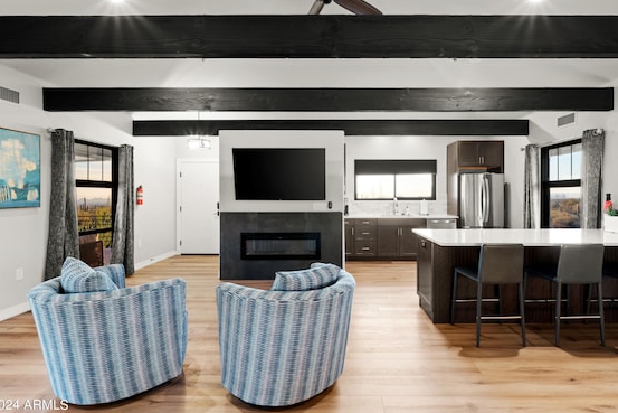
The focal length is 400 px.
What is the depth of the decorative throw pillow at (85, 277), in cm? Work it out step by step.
Opposite edges: (59, 284), (114, 281)
Actual span ≈ 34.5 cm
Apparent span = √((114 - 59)² + (284 - 281)²) = 55 px
Depth = focal length · actual span / apparent span = 400 · 34.5 / 55 = 250.9 cm
